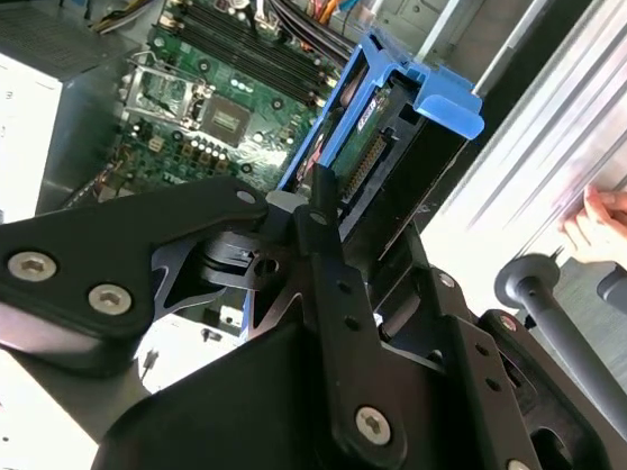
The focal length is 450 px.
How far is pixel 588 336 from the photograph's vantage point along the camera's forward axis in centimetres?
176.3

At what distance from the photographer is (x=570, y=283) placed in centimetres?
162.1

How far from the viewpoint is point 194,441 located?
0.191ft

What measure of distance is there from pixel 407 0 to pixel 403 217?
1.097 ft

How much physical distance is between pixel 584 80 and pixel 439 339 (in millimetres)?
444

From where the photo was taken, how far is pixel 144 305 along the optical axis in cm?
7.0

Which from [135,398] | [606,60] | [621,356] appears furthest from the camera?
[621,356]

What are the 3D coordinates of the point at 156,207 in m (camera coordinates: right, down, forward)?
(-0.032, -0.006, 0.092)

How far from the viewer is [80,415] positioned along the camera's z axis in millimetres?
62

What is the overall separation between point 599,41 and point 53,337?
50.6 centimetres

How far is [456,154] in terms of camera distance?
0.128 m

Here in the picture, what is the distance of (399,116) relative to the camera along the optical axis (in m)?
0.128

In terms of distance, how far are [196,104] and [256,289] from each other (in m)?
0.356

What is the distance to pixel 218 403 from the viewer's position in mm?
64

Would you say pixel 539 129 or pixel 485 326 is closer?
pixel 485 326

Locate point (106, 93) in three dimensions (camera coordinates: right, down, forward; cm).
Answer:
(-17.2, -11.7, 37.0)

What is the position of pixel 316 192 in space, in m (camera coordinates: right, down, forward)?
(0.001, -0.012, 0.132)

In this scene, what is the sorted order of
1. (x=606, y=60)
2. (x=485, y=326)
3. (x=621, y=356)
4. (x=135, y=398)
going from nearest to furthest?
(x=135, y=398) < (x=485, y=326) < (x=606, y=60) < (x=621, y=356)

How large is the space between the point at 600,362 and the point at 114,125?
563 millimetres

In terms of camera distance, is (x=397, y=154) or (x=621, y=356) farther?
(x=621, y=356)

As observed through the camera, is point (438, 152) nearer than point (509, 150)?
Yes

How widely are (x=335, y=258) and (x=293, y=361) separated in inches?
1.19

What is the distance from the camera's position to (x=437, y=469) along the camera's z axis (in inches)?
2.74
